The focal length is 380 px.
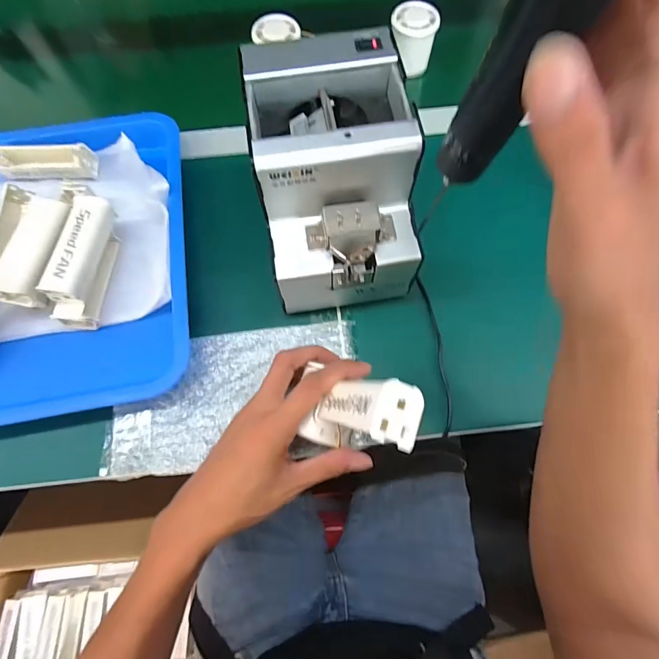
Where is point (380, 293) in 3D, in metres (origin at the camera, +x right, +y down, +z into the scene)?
(0.048, -0.034, 0.361)

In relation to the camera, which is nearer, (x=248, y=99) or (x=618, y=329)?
(x=618, y=329)

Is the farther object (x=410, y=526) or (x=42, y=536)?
(x=42, y=536)

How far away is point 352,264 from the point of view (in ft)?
1.045

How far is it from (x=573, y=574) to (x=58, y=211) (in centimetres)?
50.7

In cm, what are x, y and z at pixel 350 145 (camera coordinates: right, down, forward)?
(1.5, -13.0, 27.1)

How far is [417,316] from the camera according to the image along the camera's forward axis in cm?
37.6

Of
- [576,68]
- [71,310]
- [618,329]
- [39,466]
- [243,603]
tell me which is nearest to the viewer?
[576,68]

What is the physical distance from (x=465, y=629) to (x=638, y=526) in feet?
0.970

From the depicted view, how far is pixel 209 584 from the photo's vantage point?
45.4 centimetres

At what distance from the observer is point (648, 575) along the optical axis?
235mm

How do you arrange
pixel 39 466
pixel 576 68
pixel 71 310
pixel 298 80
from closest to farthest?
pixel 576 68
pixel 298 80
pixel 71 310
pixel 39 466

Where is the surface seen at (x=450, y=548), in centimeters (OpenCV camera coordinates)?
(15.1, 27.5, 48.0)

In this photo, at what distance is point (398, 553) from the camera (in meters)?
0.484

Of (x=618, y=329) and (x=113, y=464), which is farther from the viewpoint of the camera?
(x=113, y=464)

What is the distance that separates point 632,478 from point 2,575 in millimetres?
862

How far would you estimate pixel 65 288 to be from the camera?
1.108ft

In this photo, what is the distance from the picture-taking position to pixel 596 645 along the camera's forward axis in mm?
237

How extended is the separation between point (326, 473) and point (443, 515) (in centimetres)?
29.9

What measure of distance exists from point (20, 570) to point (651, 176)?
3.046ft

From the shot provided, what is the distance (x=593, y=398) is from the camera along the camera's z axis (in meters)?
0.213

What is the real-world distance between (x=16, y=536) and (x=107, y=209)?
61.5cm

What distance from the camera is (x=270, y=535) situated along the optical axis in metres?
0.478
